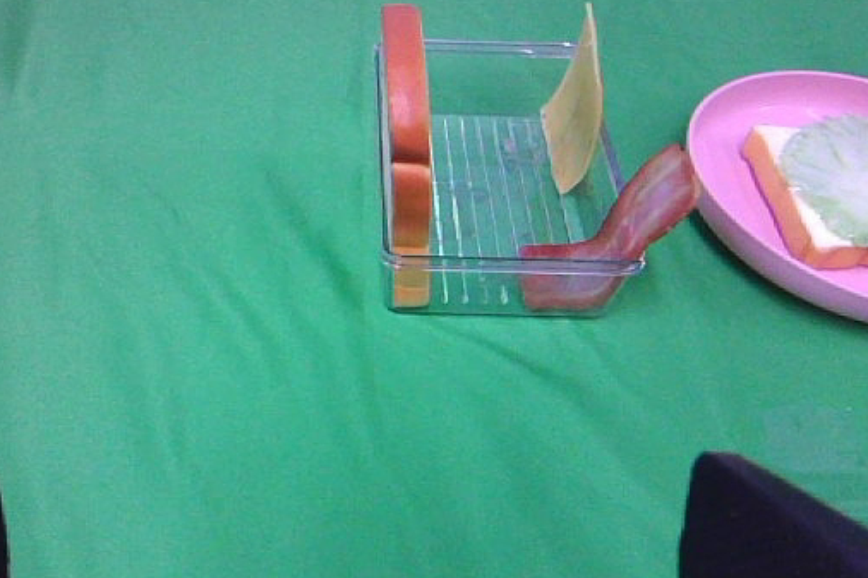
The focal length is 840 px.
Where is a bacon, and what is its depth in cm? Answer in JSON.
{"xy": [661, 194], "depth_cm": 41.6}
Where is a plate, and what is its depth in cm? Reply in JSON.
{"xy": [795, 96], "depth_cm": 57.2}
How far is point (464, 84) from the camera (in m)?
0.59
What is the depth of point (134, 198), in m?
0.51
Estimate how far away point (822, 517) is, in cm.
9.8
